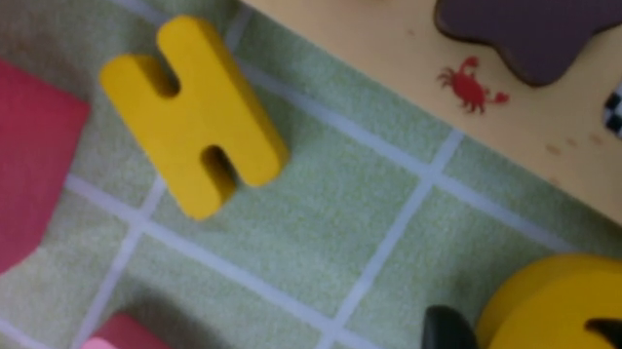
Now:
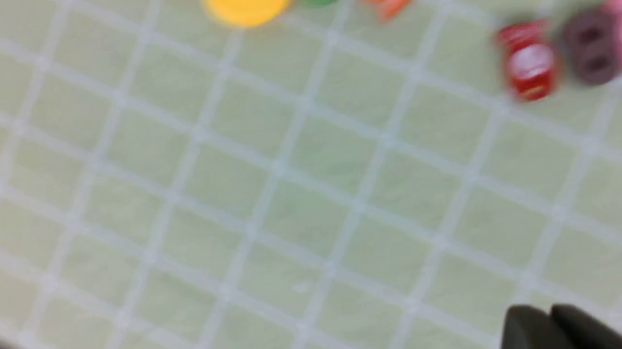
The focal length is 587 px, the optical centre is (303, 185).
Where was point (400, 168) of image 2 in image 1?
out of view
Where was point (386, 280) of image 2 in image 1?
out of view
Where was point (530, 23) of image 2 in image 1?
out of view
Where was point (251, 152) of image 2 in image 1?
out of view
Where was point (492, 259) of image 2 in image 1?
out of view
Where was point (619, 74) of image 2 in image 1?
out of view
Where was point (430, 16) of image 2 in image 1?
out of view
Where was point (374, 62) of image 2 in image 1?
out of view
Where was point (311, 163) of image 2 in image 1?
out of view
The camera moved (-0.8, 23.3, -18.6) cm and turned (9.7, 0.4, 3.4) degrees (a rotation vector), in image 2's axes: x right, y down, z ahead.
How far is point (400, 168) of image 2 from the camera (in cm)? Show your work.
Match in image 1: out of view, so can't triangulate
Estimated depth ≈ 33.9 cm
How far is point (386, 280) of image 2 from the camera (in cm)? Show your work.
Match in image 1: out of view, so can't triangulate
Estimated depth ≈ 34.5 cm
